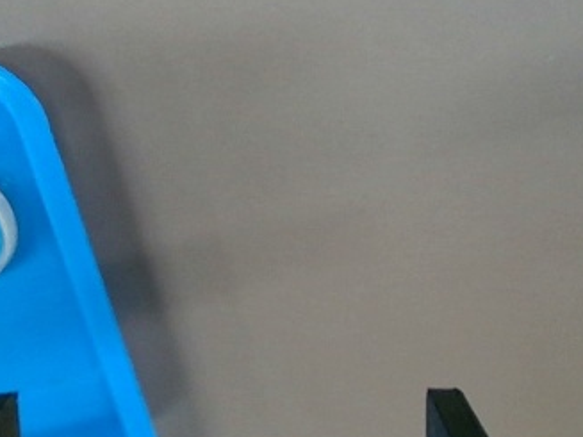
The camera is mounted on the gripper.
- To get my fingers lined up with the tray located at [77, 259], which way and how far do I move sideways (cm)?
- Left 8 centimetres.
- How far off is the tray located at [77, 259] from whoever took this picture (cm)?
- ~33 centimetres.
